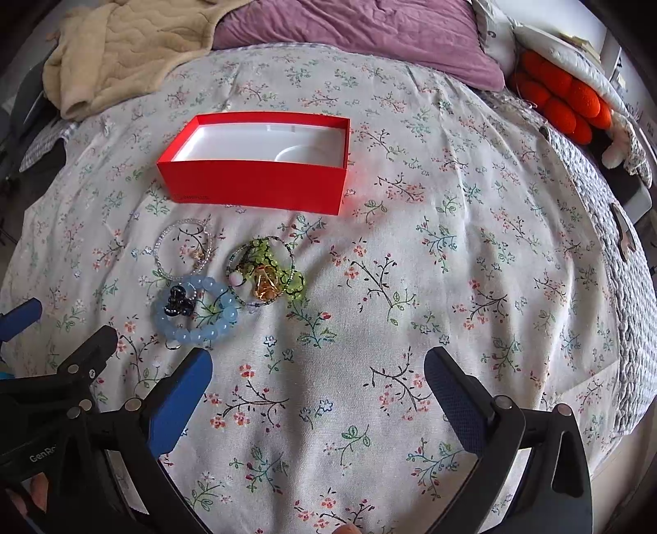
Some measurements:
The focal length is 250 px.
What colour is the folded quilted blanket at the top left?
The folded quilted blanket is beige.
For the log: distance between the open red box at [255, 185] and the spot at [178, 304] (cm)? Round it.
about 12cm
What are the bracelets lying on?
The bracelets are lying on a white sheet with a floral pattern.
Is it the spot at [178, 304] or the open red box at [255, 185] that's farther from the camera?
the open red box
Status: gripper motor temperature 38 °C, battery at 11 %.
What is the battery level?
11 %
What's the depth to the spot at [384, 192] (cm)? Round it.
about 25cm
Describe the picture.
Black gripper jaws with blue pads reach over a floral sheet on a bed, where an open red box and a few bracelets lie, with a beige blanket and a purple pillow behind.
